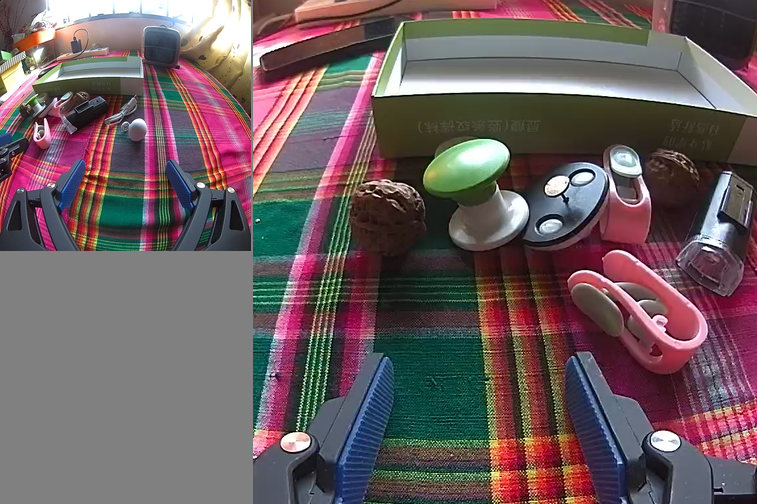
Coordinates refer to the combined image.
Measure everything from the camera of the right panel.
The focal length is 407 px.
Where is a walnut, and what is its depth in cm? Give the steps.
Location: (388, 216)
Edge pixels: (349, 218), (425, 218)
Apparent span = 425 - 349 = 76 px
Real span ≈ 2.9 cm
Distance = focal length · real span / apparent span = 407 · 2.9 / 76 = 15.5 cm
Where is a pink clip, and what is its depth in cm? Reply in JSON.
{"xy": [643, 310], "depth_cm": 12.1}
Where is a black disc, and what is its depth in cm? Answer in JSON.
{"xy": [566, 205], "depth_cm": 15.3}
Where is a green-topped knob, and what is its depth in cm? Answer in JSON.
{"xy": [472, 192], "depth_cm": 13.7}
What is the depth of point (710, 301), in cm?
14.4
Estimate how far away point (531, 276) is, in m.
0.15
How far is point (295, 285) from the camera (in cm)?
14.9
